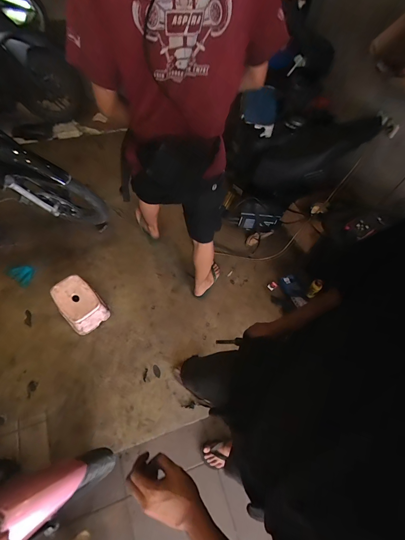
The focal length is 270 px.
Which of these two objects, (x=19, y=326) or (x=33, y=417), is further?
(x=19, y=326)

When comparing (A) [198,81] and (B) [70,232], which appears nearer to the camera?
(A) [198,81]

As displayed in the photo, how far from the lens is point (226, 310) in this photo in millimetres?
1695

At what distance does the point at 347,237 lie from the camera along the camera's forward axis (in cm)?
154.1

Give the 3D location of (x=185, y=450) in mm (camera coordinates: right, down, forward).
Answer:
(-83, 867, 1318)

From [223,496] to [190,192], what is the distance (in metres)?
1.335

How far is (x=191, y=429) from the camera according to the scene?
1.359 meters

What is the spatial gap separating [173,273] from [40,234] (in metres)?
1.120

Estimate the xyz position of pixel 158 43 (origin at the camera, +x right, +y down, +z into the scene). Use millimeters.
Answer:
(-106, -540, 655)

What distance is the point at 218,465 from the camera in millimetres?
1280

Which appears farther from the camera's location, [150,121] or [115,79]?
[150,121]

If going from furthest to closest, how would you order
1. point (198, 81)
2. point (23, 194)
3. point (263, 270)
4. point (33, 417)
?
1. point (263, 270)
2. point (23, 194)
3. point (33, 417)
4. point (198, 81)

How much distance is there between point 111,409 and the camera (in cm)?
139.2

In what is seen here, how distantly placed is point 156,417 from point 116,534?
46.5 centimetres

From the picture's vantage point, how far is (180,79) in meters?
0.719

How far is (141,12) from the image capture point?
612 millimetres

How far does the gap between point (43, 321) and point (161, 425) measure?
86.4cm

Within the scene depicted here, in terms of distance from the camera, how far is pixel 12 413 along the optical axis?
1352 millimetres

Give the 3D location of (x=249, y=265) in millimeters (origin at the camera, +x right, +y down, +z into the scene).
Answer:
(317, -27, 1845)

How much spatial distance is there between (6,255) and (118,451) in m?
1.337

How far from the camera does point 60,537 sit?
1.111 metres

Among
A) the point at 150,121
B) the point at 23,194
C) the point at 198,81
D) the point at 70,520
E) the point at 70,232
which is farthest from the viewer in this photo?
the point at 70,232

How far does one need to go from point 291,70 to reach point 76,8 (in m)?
1.700
